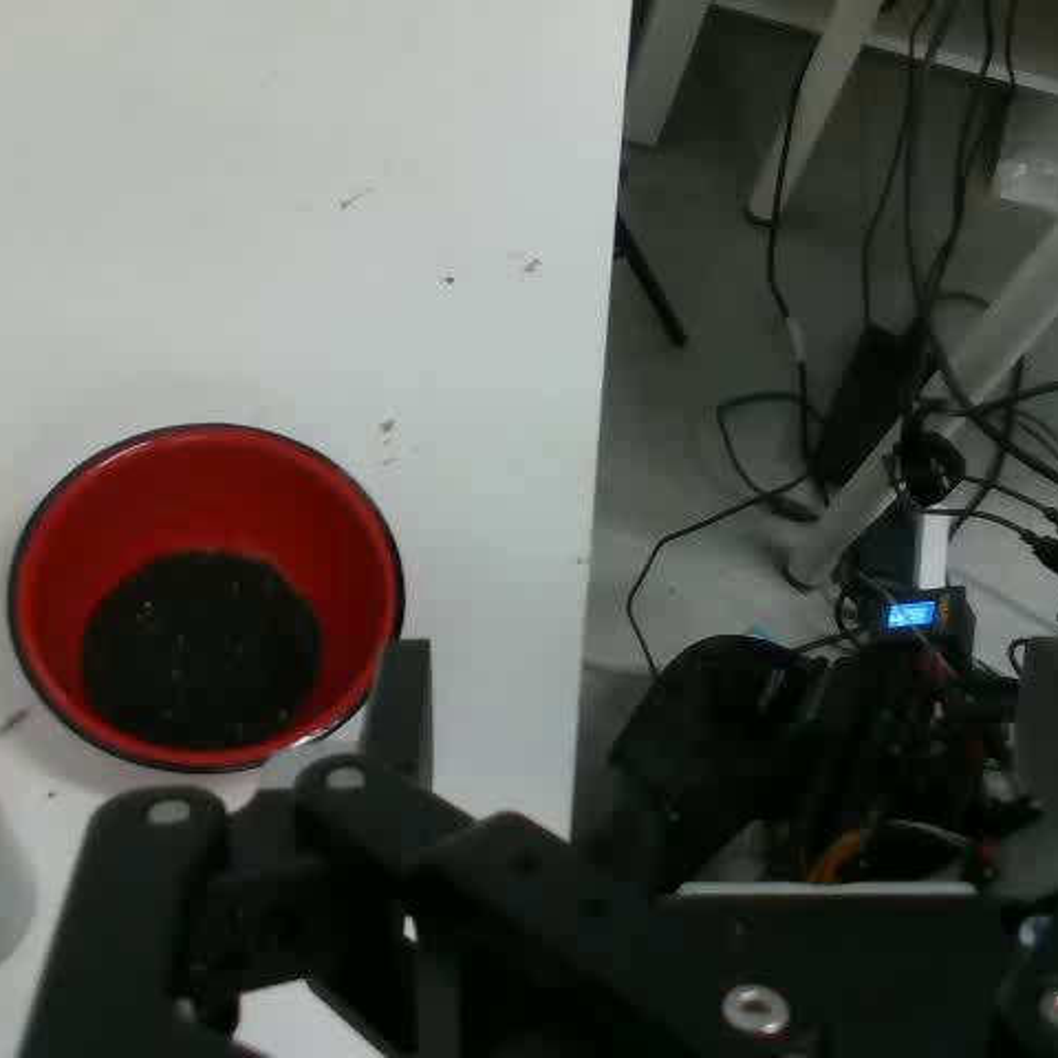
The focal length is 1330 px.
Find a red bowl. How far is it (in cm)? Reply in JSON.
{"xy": [214, 486], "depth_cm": 58.8}
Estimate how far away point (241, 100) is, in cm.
73.8
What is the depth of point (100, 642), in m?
0.556
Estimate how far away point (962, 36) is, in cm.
136.8
